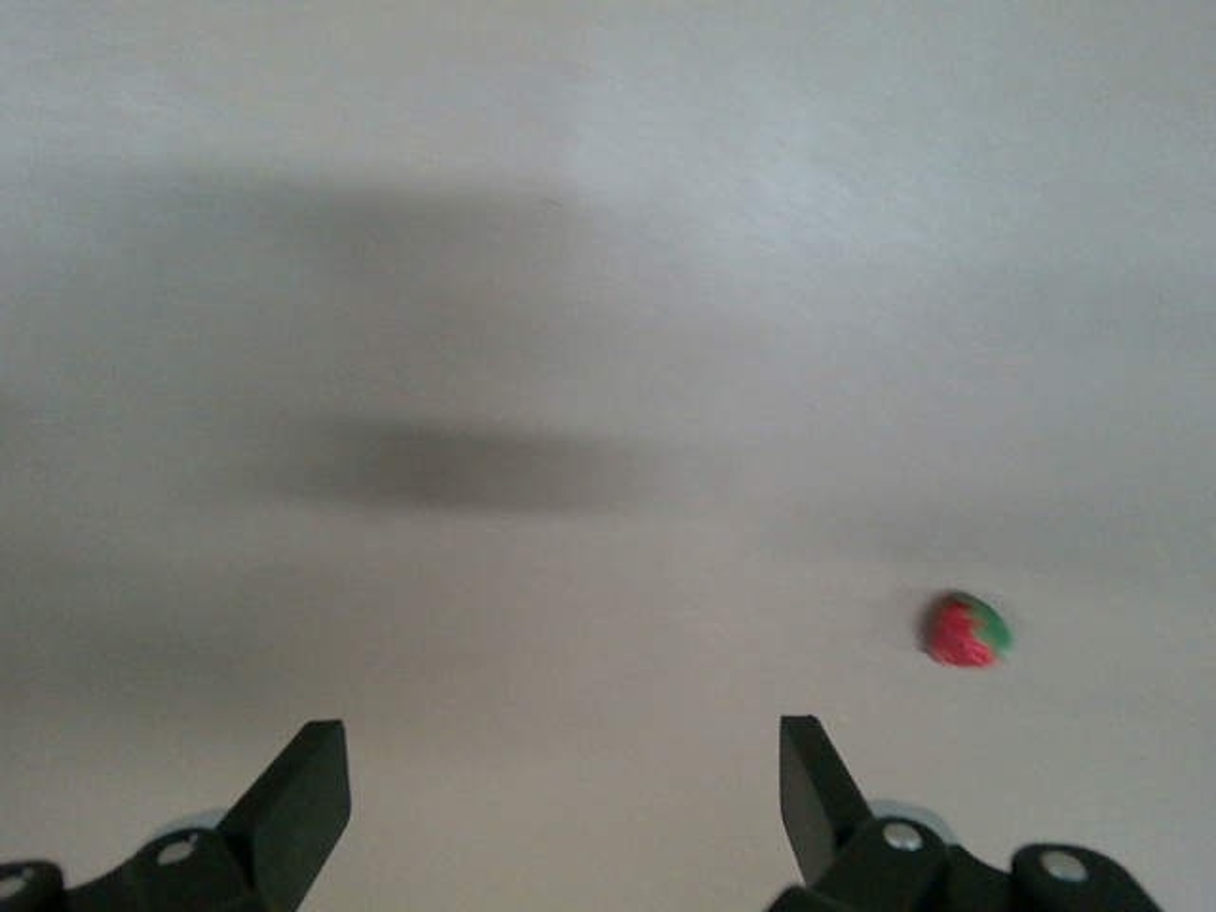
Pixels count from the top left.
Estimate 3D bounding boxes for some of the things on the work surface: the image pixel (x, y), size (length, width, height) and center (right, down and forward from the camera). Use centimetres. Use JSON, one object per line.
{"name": "red toy strawberry", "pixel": [966, 631], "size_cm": [3.4, 2.3, 2.6], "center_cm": [16.5, 7.9, 33.7]}

